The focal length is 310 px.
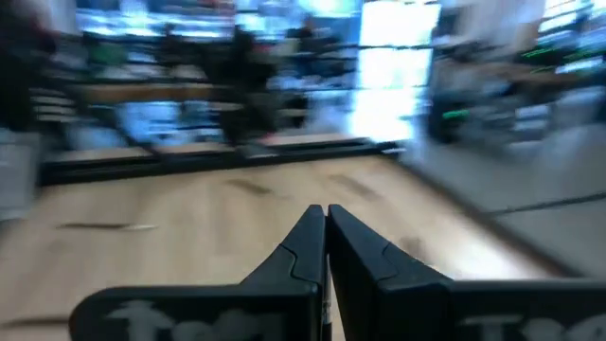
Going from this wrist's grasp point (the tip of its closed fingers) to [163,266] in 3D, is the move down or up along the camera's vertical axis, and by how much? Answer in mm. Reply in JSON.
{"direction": "down", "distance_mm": 109}

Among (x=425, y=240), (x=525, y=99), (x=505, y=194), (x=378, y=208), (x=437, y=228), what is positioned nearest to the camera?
(x=425, y=240)

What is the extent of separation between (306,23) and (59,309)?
398.3cm

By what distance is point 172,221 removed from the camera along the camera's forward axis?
19.40 inches

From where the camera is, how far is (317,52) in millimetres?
3917

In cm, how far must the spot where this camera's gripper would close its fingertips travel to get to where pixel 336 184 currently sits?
53.5

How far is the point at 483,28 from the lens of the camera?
3.44 m

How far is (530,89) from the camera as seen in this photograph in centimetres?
302.4

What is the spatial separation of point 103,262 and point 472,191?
2.65 metres

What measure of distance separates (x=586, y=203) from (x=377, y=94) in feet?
8.23

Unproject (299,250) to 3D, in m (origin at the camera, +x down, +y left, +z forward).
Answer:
(0.019, 0.000, 0.072)

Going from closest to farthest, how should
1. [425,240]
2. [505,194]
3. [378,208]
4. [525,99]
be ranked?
[425,240] → [378,208] → [505,194] → [525,99]

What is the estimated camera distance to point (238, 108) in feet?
1.57

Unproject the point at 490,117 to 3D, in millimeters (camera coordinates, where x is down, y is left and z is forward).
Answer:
(-545, -2033, 3308)

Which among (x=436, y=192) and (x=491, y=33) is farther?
(x=491, y=33)

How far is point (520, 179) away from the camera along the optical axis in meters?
2.75

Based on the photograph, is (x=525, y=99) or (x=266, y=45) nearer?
(x=266, y=45)

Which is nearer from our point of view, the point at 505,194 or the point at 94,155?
the point at 94,155

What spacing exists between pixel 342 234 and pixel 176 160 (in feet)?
2.07

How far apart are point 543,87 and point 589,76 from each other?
454 millimetres

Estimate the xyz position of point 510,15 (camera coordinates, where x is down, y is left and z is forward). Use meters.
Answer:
(-1.631, -2.236, 3.264)

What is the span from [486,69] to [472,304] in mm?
4065

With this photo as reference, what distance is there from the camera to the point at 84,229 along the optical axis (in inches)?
18.00

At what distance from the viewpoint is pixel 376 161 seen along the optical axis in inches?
30.23

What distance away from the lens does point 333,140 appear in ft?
2.76

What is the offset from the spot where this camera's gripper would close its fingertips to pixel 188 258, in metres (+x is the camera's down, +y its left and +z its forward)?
(0.103, 0.163, 0.307)

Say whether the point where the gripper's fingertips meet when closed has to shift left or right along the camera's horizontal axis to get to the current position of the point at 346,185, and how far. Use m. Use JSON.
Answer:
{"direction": "right", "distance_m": 0.081}
